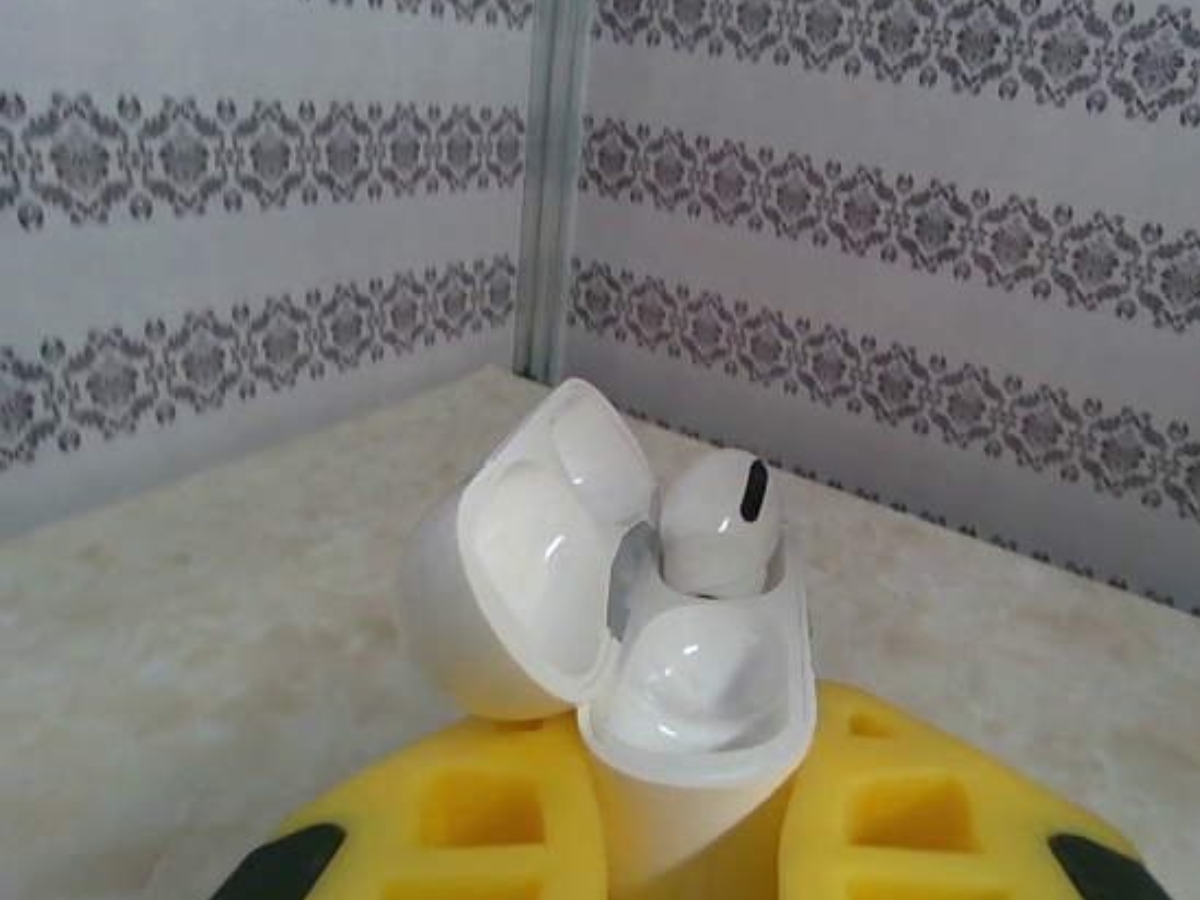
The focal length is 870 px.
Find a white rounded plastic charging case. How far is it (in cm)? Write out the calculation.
Position in the image: (537, 612)
Endpoints: (457, 493), (802, 756)
Span in pixels = sqrt((802 - 457)^2 + (756 - 493)^2) = 434 px
Physical span: about 3.7 cm
Distance = focal length * physical span / span in pixels = 870 * 3.7 / 434 = 7.4 cm
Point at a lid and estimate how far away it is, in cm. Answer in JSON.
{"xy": [509, 579], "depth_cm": 7.3}
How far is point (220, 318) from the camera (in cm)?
57.7
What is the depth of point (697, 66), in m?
0.72
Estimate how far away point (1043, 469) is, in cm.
67.6
